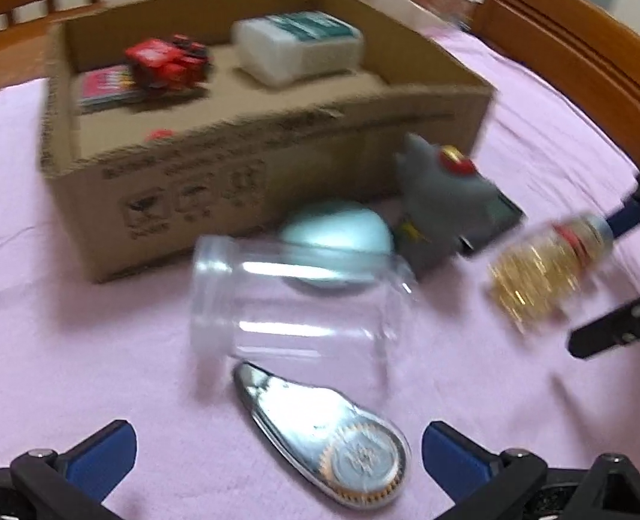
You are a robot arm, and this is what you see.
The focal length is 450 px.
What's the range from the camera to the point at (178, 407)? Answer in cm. 17.9 centimetres.
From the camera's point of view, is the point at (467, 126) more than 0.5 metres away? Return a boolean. False
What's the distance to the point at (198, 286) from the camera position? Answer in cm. 16.4 centimetres.
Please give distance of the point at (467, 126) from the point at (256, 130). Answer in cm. 13.6 centimetres.
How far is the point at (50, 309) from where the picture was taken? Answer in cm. 19.8 centimetres.
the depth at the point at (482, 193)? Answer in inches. 7.9 inches.
